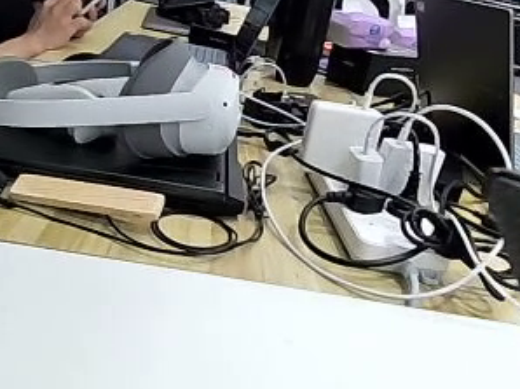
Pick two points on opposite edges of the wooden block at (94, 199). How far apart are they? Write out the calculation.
Real size ≈ 12.9 cm
Edge pixels: (12, 186), (162, 210)
Size in pixels = √((162 − 12)² + (210 − 186)²) = 152 px
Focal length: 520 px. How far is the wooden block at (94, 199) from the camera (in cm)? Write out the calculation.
Depth = focal length × real size ÷ size in pixels = 520 × 12.9 ÷ 152 = 44.1 cm
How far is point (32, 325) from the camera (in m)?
0.314
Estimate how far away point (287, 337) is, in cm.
34.7
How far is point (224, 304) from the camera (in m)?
0.366
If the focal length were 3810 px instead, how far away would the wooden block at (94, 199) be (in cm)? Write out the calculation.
Depth = focal length × real size ÷ size in pixels = 3810 × 12.9 ÷ 152 = 323.3 cm
